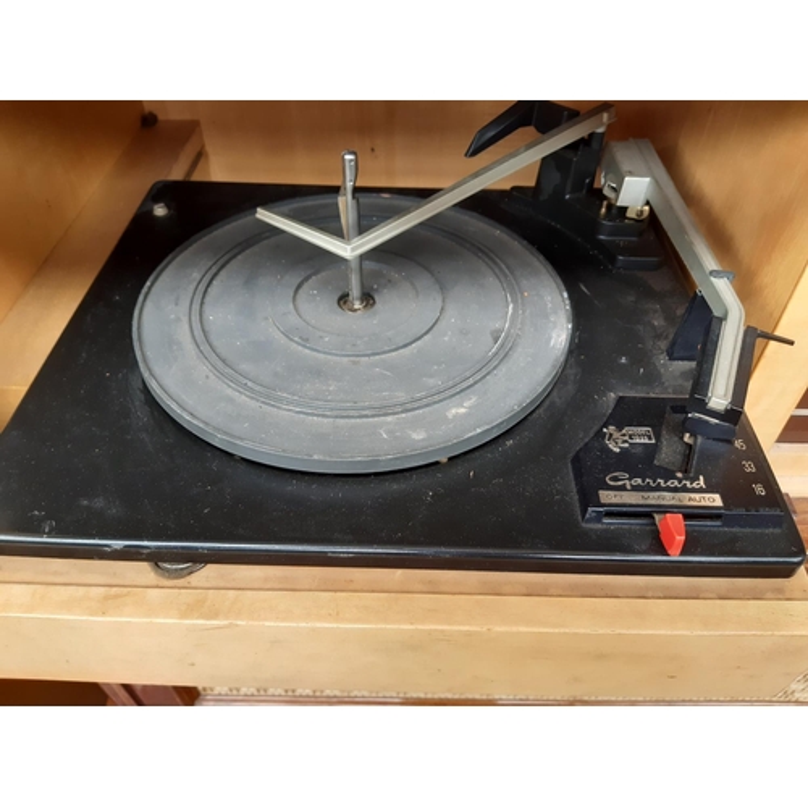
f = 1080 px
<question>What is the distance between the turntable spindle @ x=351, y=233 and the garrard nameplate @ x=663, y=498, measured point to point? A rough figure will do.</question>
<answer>22 cm.</answer>
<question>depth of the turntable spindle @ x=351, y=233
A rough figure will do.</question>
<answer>61 cm.</answer>
